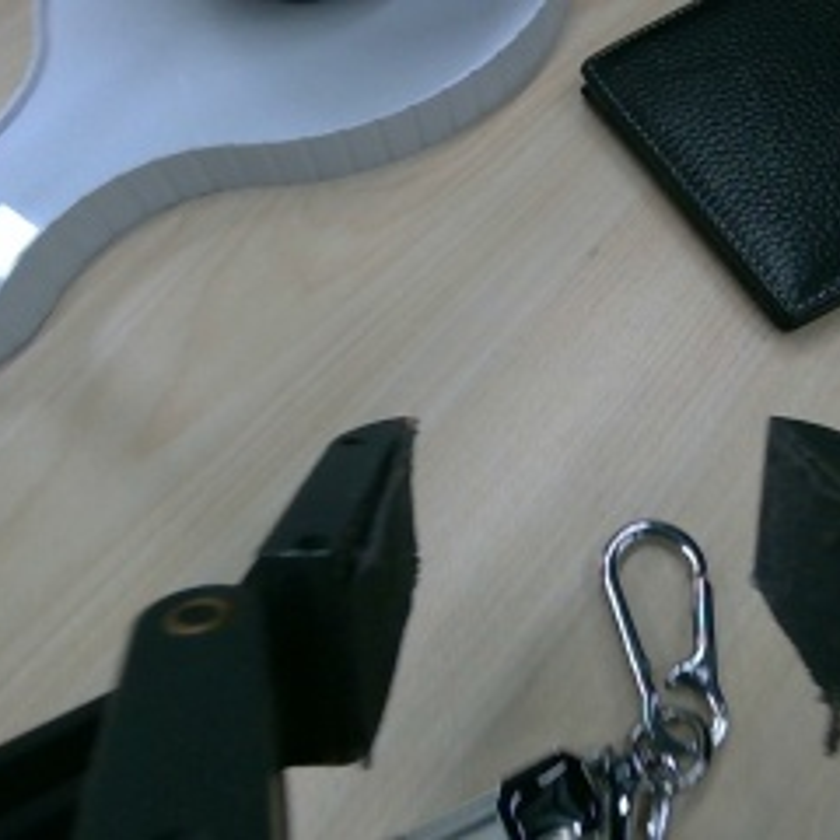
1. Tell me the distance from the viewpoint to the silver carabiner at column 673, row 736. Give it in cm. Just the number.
14
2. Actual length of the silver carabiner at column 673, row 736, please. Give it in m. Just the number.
0.05
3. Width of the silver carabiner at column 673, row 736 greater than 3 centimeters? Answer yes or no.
no
